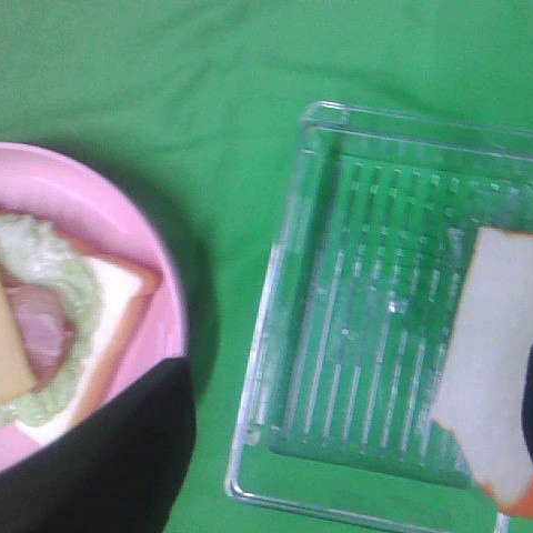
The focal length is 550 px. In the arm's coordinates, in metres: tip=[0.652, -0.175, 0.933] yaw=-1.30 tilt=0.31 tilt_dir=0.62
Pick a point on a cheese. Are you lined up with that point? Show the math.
Cheese: pixel (14, 380)
Where the gripper would land: (378, 277)
Error right in the image ~ -0.190 m
Error up in the image ~ -0.053 m
Image right, in the arm's axes = (cos(yaw), sin(yaw)) = (cos(-1.30), sin(-1.30)) = (0.267, -0.964)
Image up, in the arm's axes = (-sin(yaw), cos(yaw)) = (0.964, 0.267)
Move = error right * image right + error up * image up = -0.190 * (0.267, -0.964) + (-0.053) * (0.964, 0.267) = (-0.102, 0.169) m
Target = tip + move = (0.652, -0.175) + (-0.102, 0.169) = (0.550, -0.006) m
Length of the move = sqrt((-0.102)**2 + 0.169**2) = 0.197 m
Lined up (within 0.02 m)? 0.197 >= 0.02, so no
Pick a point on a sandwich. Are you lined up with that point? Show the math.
Sandwich: pixel (69, 300)
Where the gripper would land: (378, 277)
Error right in the image ~ -0.163 m
Error up in the image ~ -0.011 m
Image right, in the arm's axes = (cos(yaw), sin(yaw)) = (cos(-1.30), sin(-1.30)) = (0.267, -0.964)
Image up, in the arm's axes = (-sin(yaw), cos(yaw)) = (0.964, 0.267)
Move = error right * image right + error up * image up = -0.163 * (0.267, -0.964) + (-0.011) * (0.964, 0.267) = (-0.054, 0.154) m
Target = tip + move = (0.652, -0.175) + (-0.054, 0.154) = (0.598, -0.021) m
Length of the move = sqrt((-0.054)**2 + 0.154**2) = 0.163 m
Lined up (within 0.02 m)? 0.163 >= 0.02, so no
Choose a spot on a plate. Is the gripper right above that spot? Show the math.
Plate: pixel (40, 182)
Where the gripper would land: (378, 277)
Error right in the image ~ -0.192 m
Error up in the image ~ 0.052 m
Image right, in the arm's axes = (cos(yaw), sin(yaw)) = (cos(-1.30), sin(-1.30)) = (0.267, -0.964)
Image up, in the arm's axes = (-sin(yaw), cos(yaw)) = (0.964, 0.267)
Move = error right * image right + error up * image up = -0.192 * (0.267, -0.964) + 0.052 * (0.964, 0.267) = (-0.001, 0.199) m
Target = tip + move = (0.652, -0.175) + (-0.001, 0.199) = (0.651, 0.024) m
Length of the move = sqrt((-0.001)**2 + 0.199**2) = 0.199 m
Lined up (within 0.02 m)? 0.199 >= 0.02, so no
